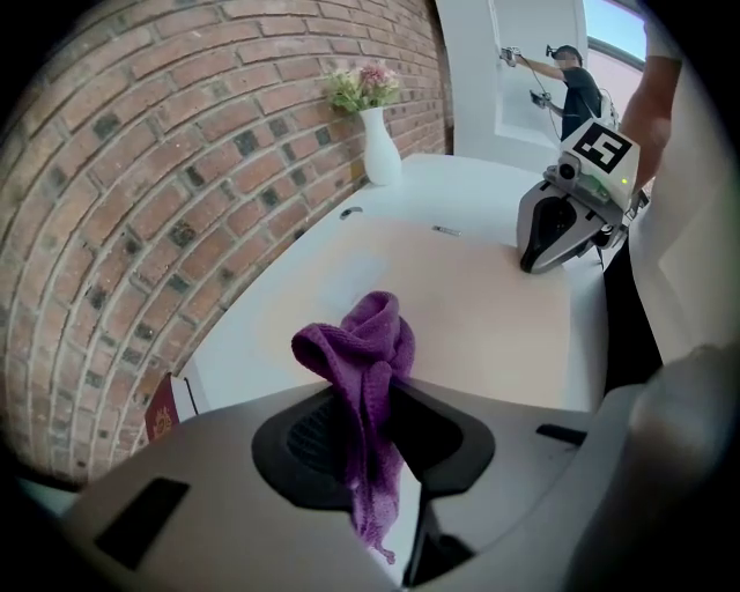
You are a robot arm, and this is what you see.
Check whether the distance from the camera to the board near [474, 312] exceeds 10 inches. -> nope
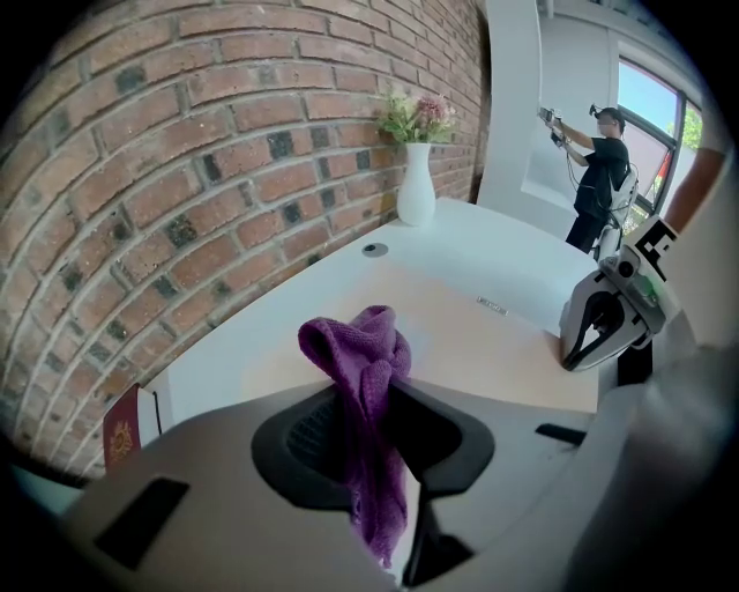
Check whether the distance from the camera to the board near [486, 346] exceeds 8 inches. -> nope
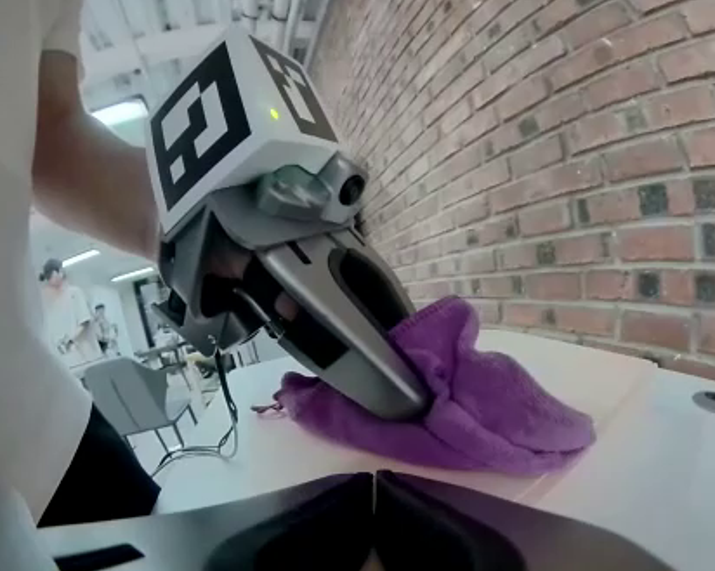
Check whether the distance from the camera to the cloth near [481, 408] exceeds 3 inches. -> yep
